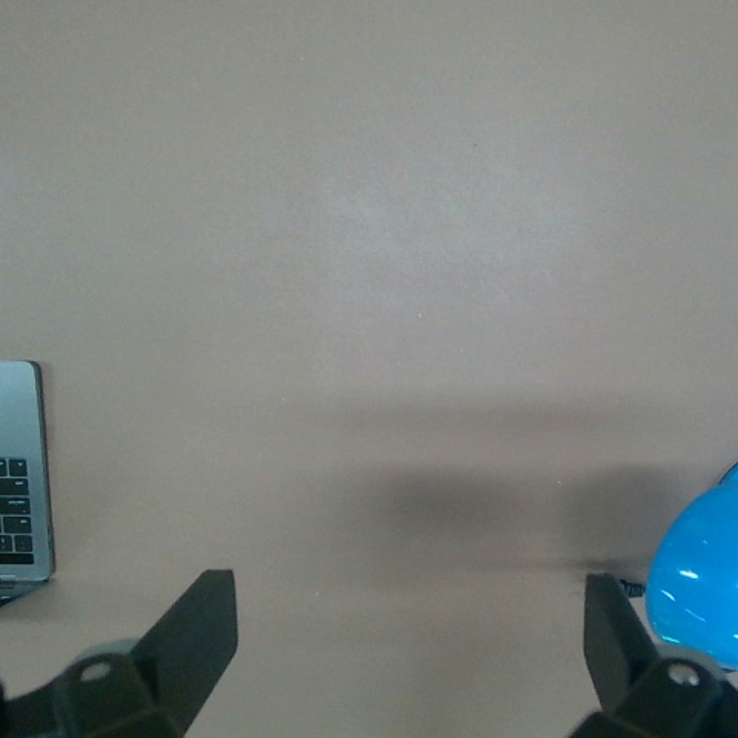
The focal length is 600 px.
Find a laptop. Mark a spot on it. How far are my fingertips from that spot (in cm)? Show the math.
Where the fingertips would meet: pixel (416, 588), depth ≈ 16.4 cm
Laptop: pixel (6, 521), depth ≈ 55.6 cm
Ahead = object depth - fingertip depth = 55.6 - 16.4 = 39.2 cm
Right of the fingertips ≈ -41.3 cm
Down from the fingertips ≈ 8.2 cm
Distance = √(ahead² + right² + down²) = √(39.2² + (-41.3)² + 8.2²) = 57.5 cm
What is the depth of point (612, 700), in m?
0.122
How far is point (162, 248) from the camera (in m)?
0.535
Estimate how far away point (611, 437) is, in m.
0.551
